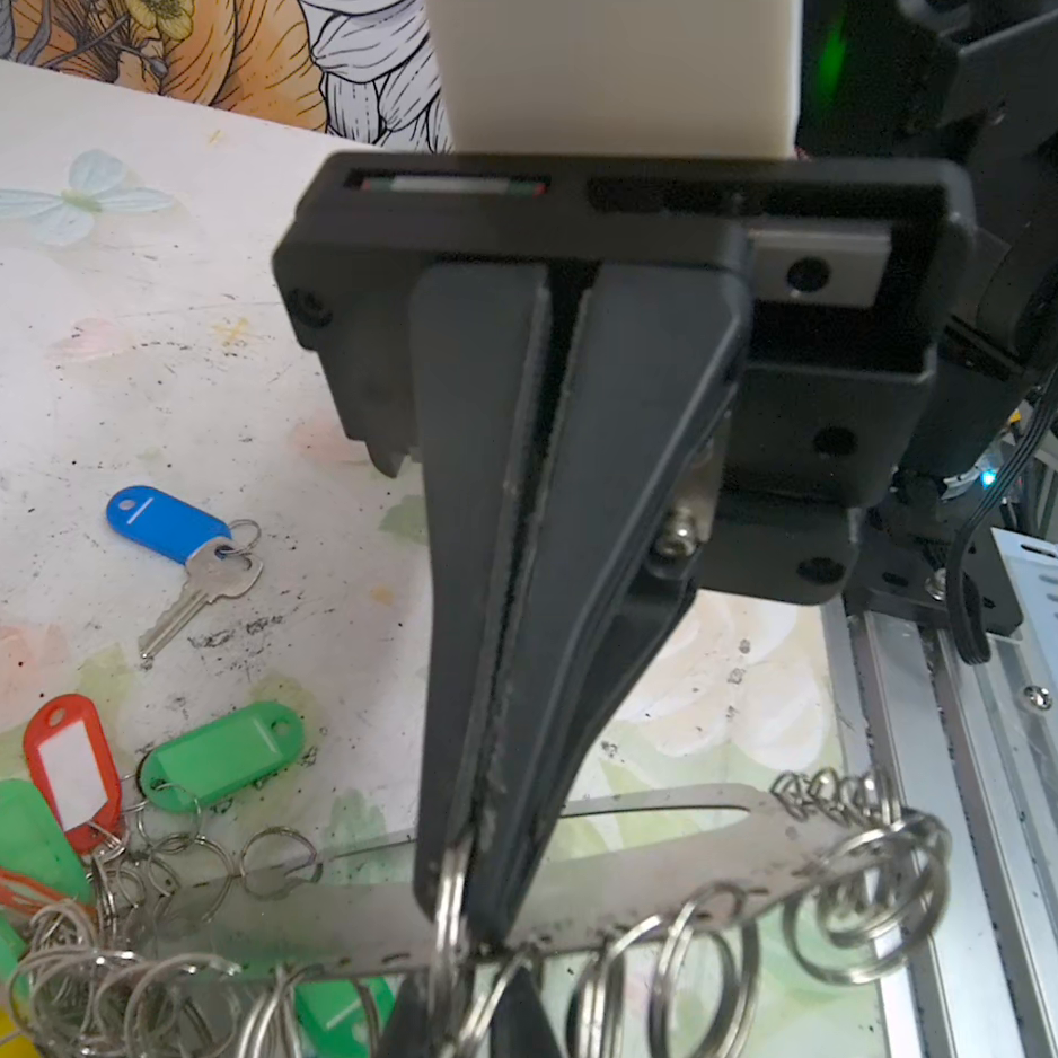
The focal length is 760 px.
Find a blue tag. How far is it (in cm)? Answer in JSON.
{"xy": [147, 514], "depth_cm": 28.7}
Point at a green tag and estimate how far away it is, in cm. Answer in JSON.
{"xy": [244, 744], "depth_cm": 22.8}
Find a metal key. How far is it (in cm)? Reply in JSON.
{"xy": [221, 566], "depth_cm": 27.9}
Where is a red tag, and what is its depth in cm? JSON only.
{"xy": [63, 740], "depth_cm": 22.2}
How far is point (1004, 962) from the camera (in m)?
0.23
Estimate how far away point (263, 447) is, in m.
0.33
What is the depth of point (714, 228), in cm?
10.3
